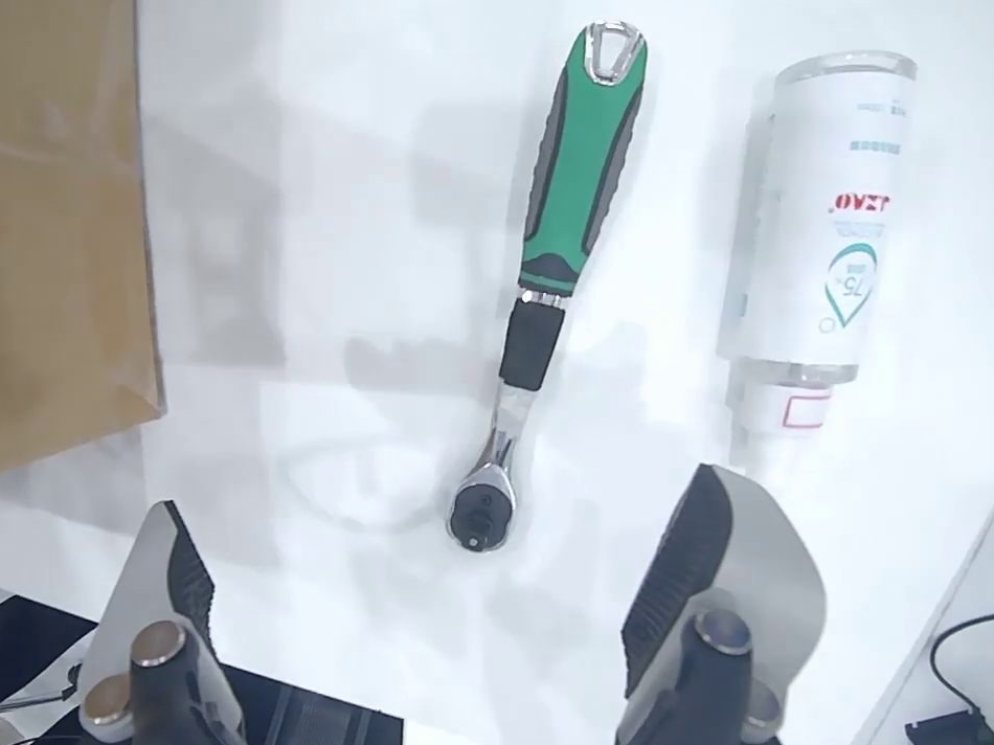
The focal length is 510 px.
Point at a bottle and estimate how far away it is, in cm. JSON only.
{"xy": [841, 107], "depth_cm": 14.5}
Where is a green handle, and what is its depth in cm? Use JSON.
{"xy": [595, 104], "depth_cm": 16.8}
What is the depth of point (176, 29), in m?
0.211
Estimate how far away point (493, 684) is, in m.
0.284
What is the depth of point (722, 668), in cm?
7.1
